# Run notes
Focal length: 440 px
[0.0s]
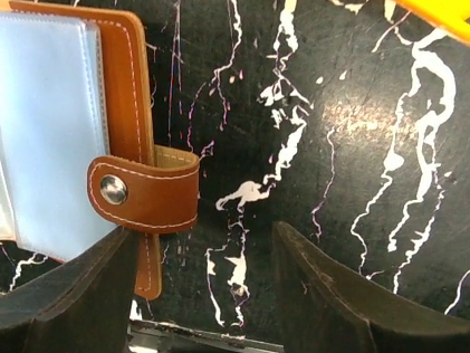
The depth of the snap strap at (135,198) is 0.129 meters.
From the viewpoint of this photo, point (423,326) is 0.068 meters away.
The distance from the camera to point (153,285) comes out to 0.163 meters.
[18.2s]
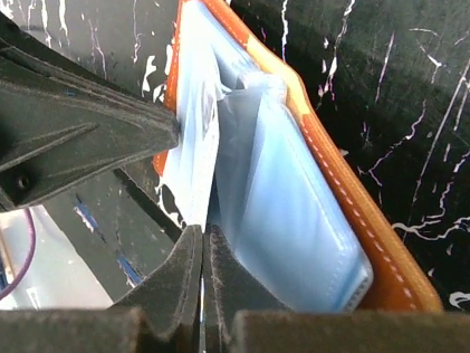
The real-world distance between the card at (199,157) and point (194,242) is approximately 0.045 meters.
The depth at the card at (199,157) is 0.160 meters.
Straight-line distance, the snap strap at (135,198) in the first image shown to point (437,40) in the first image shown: 0.115 meters.
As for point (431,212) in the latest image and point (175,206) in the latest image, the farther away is point (175,206) in the latest image.
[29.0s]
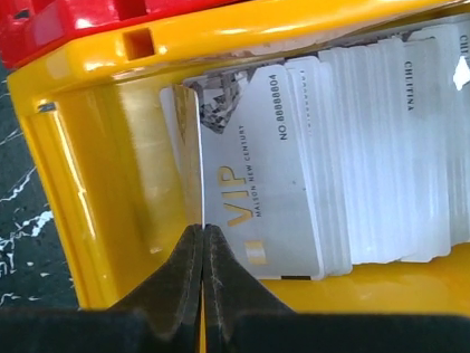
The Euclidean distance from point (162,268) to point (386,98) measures 0.110 meters.
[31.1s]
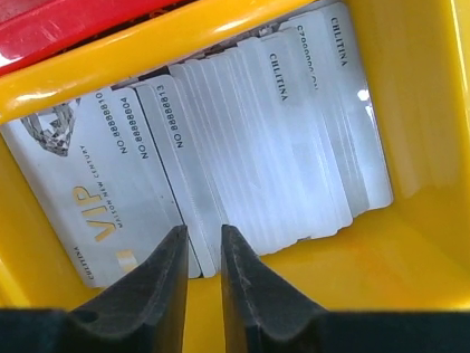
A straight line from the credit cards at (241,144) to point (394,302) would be 0.078 meters long.
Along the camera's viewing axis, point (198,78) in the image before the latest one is 0.168 meters out.
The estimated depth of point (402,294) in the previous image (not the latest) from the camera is 0.169 meters.
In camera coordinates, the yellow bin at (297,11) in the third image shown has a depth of 0.106 meters.
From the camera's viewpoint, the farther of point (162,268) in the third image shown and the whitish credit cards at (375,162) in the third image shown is the whitish credit cards at (375,162) in the third image shown.
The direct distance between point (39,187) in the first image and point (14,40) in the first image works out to 0.055 meters.
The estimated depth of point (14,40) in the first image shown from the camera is 0.137 meters.
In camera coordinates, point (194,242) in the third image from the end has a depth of 0.123 meters.
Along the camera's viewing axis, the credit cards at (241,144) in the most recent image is 0.170 meters out.
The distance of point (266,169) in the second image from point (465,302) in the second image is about 0.070 meters.
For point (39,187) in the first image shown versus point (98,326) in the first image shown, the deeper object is point (39,187) in the first image shown.
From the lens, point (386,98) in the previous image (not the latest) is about 0.166 meters away.
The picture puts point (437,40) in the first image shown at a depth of 0.154 meters.
